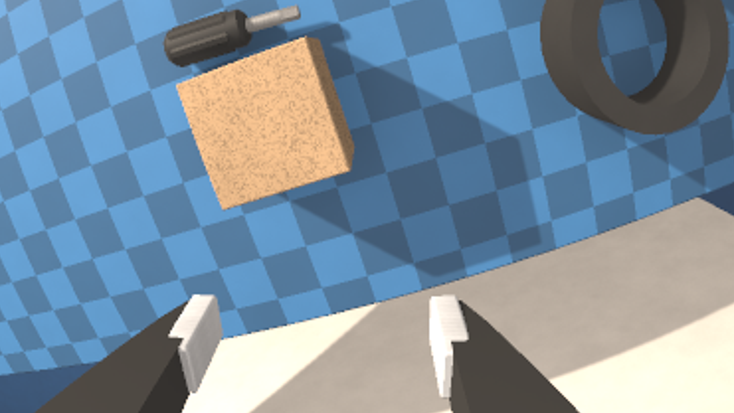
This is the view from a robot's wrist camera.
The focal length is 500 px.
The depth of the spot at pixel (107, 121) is 29 cm.
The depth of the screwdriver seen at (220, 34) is 25 cm.
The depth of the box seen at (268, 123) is 23 cm.
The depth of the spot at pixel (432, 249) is 31 cm.
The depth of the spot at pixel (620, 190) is 30 cm.
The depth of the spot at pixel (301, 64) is 22 cm.
